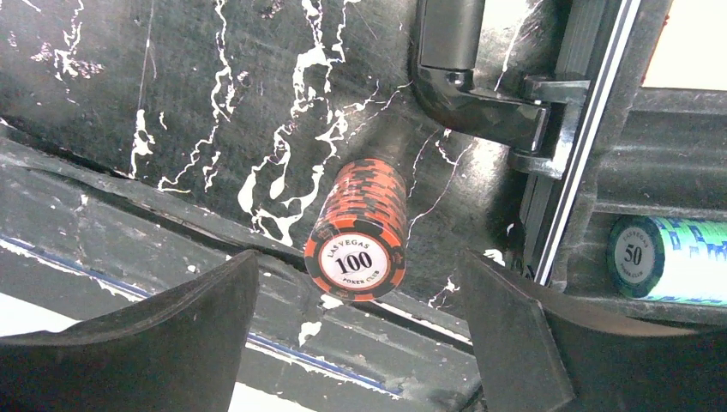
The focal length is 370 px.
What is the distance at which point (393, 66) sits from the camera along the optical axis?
0.560 ft

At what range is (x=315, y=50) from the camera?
0.171 metres

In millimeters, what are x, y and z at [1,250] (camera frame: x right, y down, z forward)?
(-253, 28, 256)

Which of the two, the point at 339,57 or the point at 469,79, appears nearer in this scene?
the point at 469,79

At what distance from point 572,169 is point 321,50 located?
0.386ft

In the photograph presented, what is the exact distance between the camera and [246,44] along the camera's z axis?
0.173 meters

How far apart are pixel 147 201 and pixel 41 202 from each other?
74 millimetres

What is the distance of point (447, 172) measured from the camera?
0.632 ft

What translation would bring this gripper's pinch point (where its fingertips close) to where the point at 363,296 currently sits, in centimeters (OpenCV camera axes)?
(0.8, 1.8, 0.3)

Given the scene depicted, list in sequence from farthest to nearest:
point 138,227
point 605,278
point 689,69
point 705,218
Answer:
point 138,227 → point 605,278 → point 705,218 → point 689,69

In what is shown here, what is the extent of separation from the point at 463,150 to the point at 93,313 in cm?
28.7

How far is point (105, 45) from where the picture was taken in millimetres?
181

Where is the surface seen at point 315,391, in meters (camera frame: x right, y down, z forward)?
(-0.039, 0.144, 0.293)

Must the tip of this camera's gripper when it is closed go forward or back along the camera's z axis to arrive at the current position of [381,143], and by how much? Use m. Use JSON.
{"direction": "forward", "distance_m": 0.040}

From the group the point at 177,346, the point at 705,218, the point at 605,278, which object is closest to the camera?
the point at 177,346

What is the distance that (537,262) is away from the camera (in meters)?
0.157

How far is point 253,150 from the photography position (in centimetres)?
19.9

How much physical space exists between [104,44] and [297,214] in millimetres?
127

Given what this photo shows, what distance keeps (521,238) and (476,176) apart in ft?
0.125

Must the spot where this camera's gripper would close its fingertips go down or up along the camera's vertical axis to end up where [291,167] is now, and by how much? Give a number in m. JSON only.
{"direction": "up", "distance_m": 0.040}

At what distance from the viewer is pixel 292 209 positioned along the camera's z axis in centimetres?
21.4

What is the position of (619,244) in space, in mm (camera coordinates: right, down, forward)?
(125, 17, 180)

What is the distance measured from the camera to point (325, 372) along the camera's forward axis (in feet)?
0.916

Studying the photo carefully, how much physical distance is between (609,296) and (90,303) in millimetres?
335

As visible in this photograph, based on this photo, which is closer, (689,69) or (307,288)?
(689,69)

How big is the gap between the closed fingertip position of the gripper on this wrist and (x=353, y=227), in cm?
1.7

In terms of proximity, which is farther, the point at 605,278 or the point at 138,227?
the point at 138,227
